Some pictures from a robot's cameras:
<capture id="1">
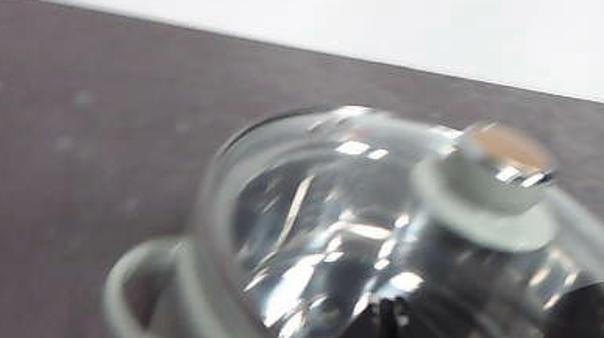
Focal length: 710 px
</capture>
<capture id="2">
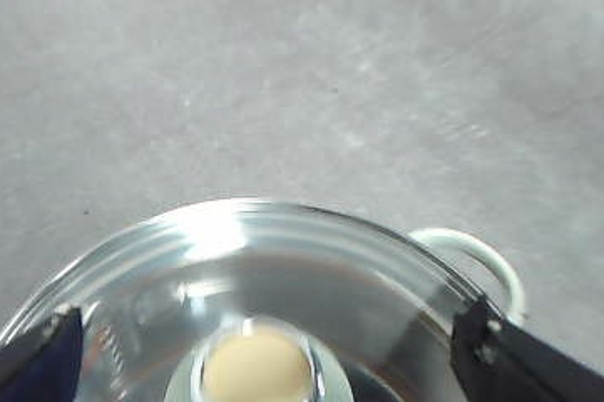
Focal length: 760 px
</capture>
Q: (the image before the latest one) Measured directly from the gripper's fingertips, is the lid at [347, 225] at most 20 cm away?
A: No.
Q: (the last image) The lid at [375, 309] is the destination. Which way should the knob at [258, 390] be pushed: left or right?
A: right
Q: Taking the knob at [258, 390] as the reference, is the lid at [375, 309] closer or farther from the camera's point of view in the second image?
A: farther
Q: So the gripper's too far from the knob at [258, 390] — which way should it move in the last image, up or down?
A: down
